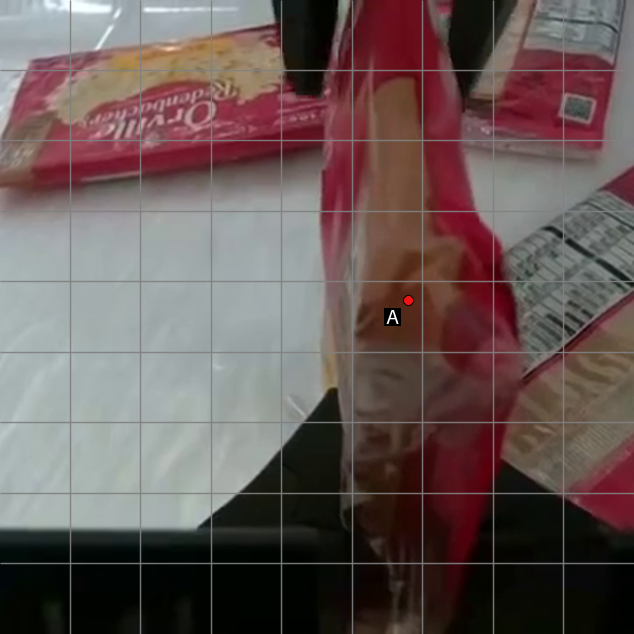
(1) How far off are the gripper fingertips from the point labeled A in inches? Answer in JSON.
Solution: {"value_in": 2.3}
